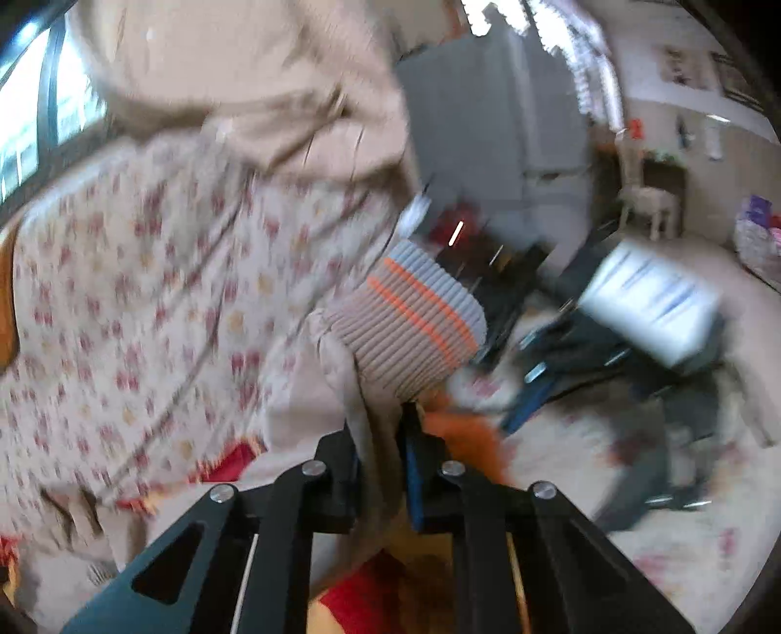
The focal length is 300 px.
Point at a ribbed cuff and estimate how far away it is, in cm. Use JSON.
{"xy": [410, 326], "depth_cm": 10.5}
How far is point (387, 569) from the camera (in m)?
0.14
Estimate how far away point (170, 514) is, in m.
0.22
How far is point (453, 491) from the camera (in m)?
0.07
